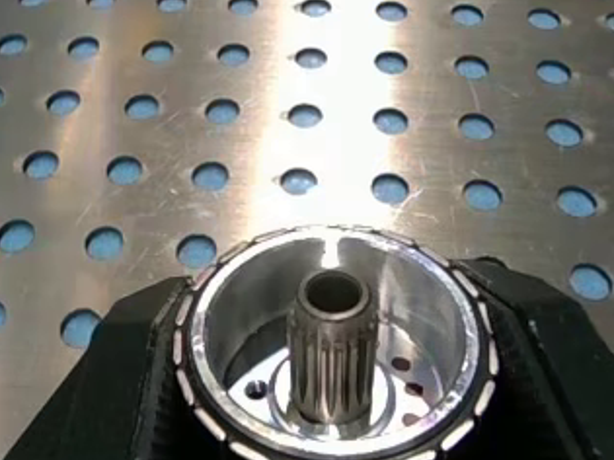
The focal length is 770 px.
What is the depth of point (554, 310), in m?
0.09
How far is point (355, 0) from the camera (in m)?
0.17
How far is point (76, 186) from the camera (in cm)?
14.2
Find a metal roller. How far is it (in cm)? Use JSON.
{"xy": [334, 381], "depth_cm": 8.3}
